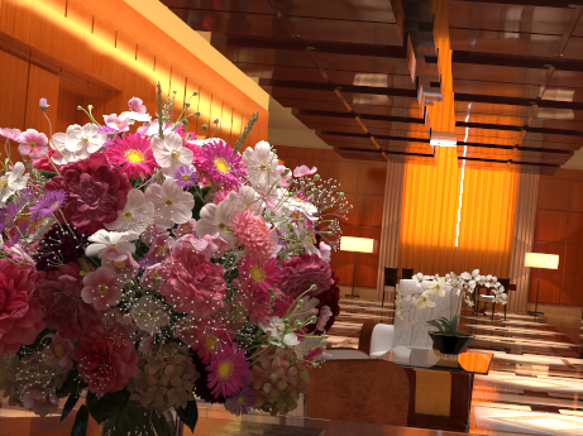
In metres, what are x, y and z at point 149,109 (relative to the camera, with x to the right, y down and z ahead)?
(-1.74, -1.34, 14.09)

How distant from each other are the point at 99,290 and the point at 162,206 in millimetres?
165

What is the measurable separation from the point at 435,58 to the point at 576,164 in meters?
12.5

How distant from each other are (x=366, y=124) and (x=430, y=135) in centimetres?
242

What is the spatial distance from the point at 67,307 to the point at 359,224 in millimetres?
27357

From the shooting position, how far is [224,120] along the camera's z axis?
18.9m

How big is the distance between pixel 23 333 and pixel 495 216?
27217 mm

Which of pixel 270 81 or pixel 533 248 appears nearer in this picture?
pixel 270 81

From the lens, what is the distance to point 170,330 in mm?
1816

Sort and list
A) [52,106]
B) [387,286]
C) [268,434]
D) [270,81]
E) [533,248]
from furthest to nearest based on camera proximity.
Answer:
[533,248]
[387,286]
[270,81]
[52,106]
[268,434]

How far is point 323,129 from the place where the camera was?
20133mm

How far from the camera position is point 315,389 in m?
5.74

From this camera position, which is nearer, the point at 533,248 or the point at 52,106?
the point at 52,106

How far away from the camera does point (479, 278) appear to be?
305 inches

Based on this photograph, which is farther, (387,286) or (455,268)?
(455,268)

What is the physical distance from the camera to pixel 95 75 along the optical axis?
12.0 metres

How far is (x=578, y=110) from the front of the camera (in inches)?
578

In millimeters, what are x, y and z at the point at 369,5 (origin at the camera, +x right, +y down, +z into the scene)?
(681, -1829, 9728)

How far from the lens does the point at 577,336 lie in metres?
19.4

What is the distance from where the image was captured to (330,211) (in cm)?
2912

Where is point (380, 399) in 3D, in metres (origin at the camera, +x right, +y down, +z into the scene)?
(0.46, 0.95, 5.81)

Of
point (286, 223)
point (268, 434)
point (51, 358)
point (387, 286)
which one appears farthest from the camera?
point (387, 286)

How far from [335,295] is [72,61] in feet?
32.3
